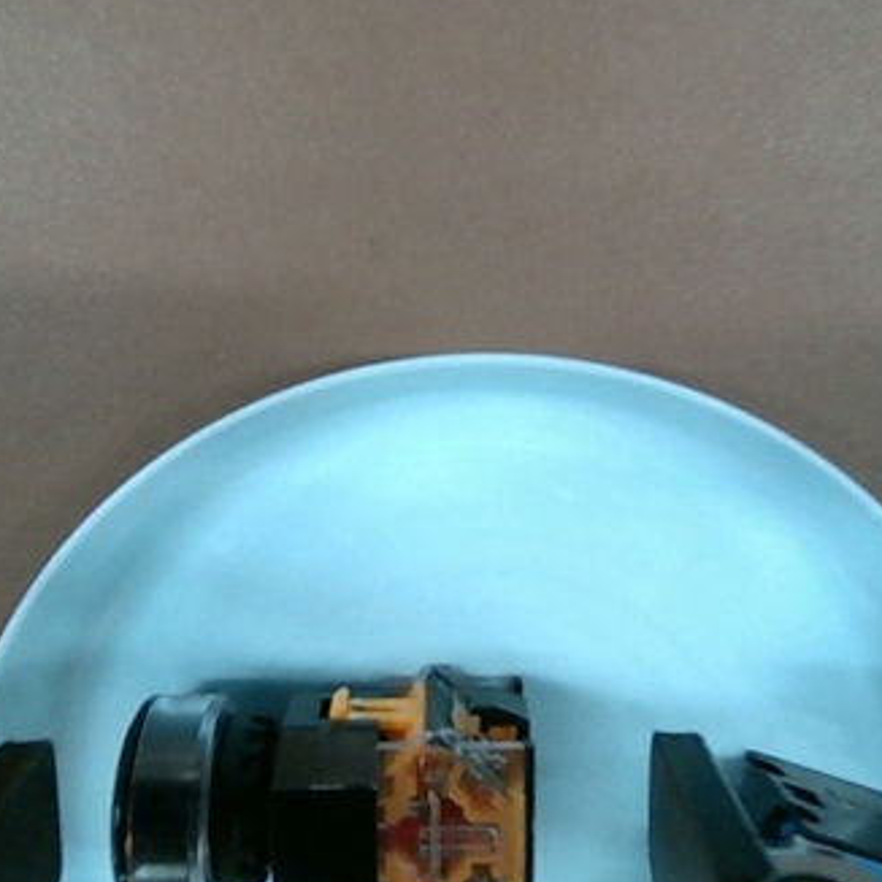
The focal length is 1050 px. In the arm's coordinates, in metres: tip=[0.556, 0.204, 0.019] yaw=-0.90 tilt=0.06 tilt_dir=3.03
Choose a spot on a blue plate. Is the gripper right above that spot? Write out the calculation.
Blue plate: at (593, 531)
Spot straight below the gripper: (360, 760)
Error right in the image ≈ 0.039 m
Error up in the image ≈ 0.029 m
Image right, in the arm's axes = (cos(yaw), sin(yaw)) = (cos(-0.90), sin(-0.90)) = (0.622, -0.783)
Image up, in the arm's axes = (-sin(yaw), cos(yaw)) = (0.783, 0.622)
Move = error right · image right + error up · image up = 0.039 · (0.622, -0.783) + 0.029 · (0.783, 0.622) = (0.047, -0.012) m
Target = tip + move = (0.556, 0.204) + (0.047, -0.012) = (0.603, 0.192) m
Length of the move = √(0.047² + (-0.012)²) = 0.049 m
Lined up (within 0.02 m)? 0.049 ≥ 0.02, so no
